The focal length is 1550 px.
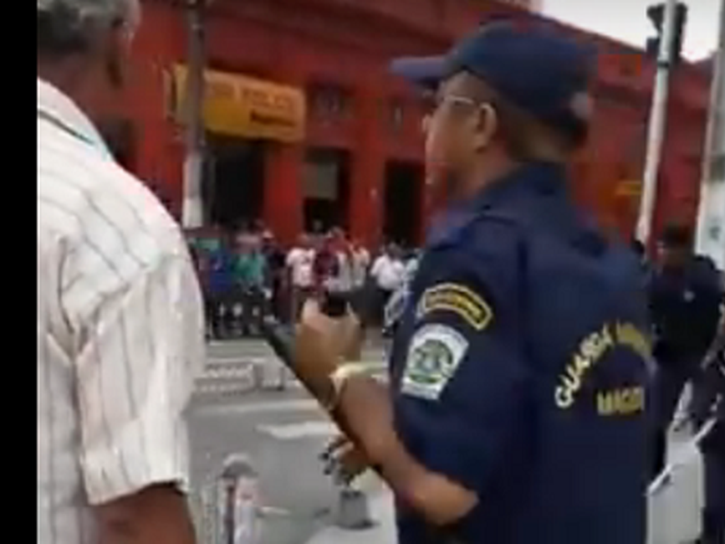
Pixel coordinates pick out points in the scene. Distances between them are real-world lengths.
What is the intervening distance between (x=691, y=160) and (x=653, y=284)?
123 ft

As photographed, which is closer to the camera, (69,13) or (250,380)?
(69,13)

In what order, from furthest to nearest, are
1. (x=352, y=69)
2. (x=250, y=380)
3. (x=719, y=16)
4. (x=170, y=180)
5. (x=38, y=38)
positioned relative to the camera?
(x=352, y=69)
(x=170, y=180)
(x=250, y=380)
(x=719, y=16)
(x=38, y=38)

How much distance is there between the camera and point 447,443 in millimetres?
2121

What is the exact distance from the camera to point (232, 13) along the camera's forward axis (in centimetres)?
2749

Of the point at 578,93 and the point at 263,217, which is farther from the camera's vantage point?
the point at 263,217

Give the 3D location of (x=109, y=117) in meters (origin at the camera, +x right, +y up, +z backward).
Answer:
(-0.35, 0.22, -2.18)

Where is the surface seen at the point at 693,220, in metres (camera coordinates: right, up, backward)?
(2.17, 0.34, -10.13)

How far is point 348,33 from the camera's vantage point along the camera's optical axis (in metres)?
30.5

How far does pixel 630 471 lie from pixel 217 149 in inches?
1039

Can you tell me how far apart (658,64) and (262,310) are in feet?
25.2

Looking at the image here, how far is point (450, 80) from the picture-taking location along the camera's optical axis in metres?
2.42

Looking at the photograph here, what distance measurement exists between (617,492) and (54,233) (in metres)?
0.97

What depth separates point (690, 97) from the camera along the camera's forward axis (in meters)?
42.0

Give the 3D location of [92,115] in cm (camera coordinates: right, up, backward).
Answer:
(-35, 20, -202)

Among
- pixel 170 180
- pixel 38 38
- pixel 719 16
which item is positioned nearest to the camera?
pixel 38 38

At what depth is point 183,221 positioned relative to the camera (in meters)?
22.4

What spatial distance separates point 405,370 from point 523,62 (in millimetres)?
510

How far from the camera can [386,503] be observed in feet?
23.2

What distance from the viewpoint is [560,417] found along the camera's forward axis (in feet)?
7.26

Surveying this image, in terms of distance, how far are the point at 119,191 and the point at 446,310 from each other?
1.72 feet

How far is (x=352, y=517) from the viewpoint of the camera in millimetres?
7516

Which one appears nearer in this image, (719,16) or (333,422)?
(333,422)
